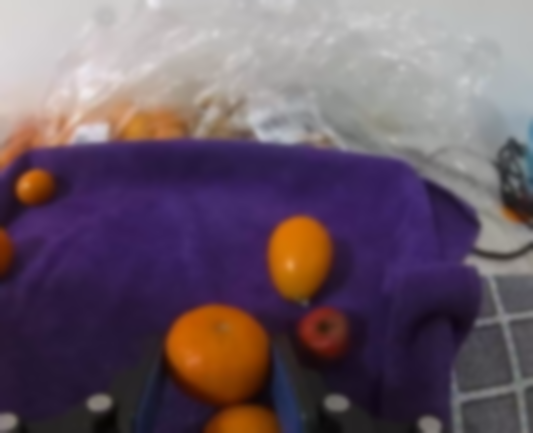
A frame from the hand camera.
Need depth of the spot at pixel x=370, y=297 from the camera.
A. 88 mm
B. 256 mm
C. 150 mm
C. 150 mm
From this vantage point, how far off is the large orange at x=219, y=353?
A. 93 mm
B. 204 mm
A. 93 mm
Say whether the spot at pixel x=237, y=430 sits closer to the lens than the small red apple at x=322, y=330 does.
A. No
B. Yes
B. Yes
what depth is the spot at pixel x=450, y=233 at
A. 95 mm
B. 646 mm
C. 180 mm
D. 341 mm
C. 180 mm
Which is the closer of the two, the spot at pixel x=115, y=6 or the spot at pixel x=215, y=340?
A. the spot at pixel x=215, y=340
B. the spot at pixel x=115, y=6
A. the spot at pixel x=215, y=340
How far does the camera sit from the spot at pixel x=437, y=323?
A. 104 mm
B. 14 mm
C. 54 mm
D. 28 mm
A. 104 mm
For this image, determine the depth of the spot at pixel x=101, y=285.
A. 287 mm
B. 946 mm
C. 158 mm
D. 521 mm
C. 158 mm
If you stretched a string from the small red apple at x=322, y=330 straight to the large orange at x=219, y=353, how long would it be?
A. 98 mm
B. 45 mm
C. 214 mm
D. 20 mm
B. 45 mm
